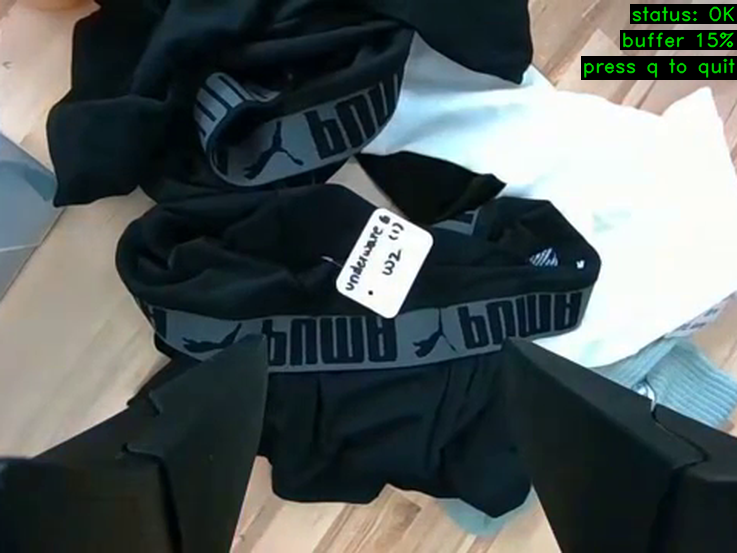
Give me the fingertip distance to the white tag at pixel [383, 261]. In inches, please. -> approx. 6.1 in
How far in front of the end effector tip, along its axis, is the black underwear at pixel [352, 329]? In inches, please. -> approx. 5.5 in
